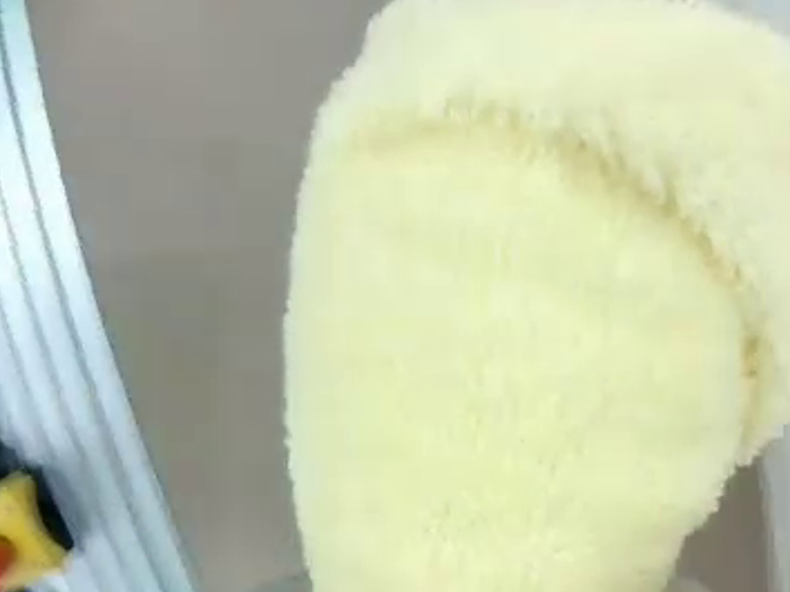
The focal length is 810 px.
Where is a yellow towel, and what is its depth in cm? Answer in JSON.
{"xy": [585, 193], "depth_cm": 7.9}
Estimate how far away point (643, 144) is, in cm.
7.7
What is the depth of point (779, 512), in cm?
40.0
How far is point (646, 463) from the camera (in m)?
0.09
